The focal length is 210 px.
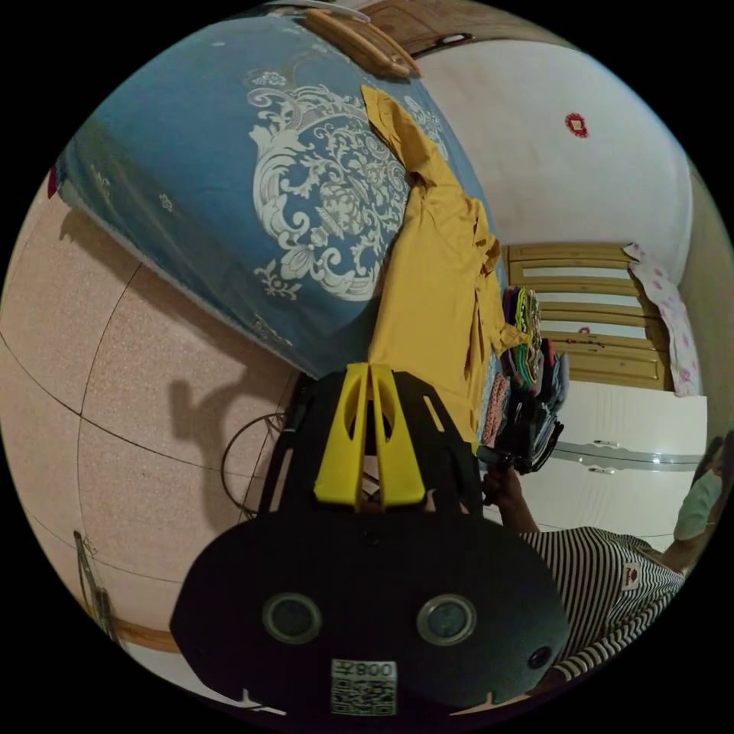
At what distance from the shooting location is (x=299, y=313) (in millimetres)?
290

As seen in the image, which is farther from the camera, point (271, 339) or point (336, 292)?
point (271, 339)

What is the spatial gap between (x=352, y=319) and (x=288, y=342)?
0.168 meters

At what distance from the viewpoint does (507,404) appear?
4.186 ft

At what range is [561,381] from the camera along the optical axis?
119.9cm

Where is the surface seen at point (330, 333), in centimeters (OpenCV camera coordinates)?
(-6.0, -6.2, 31.8)

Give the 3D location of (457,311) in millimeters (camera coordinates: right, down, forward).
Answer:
(224, -162, 515)

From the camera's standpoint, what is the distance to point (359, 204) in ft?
0.825

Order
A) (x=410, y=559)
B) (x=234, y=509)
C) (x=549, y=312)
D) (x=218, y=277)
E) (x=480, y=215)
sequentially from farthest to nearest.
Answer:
(x=549, y=312), (x=234, y=509), (x=480, y=215), (x=218, y=277), (x=410, y=559)

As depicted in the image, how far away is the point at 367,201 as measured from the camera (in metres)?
0.263

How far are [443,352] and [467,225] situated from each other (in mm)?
468

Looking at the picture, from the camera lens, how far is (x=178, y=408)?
1.824 feet

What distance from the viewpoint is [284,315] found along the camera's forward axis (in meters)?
0.299

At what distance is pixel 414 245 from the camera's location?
340 millimetres

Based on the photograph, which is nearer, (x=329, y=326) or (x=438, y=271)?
(x=329, y=326)

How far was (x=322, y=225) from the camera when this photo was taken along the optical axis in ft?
0.694

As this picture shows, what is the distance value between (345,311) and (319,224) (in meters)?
0.115

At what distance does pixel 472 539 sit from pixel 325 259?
0.867 feet

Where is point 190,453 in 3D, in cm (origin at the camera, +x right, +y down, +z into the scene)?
(-65.2, 28.7, 58.9)

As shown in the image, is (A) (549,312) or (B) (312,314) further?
(A) (549,312)

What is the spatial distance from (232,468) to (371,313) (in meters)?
0.839

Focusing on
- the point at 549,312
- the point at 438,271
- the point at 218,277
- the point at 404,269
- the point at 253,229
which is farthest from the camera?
the point at 549,312

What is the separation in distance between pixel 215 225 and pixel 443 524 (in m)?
0.288
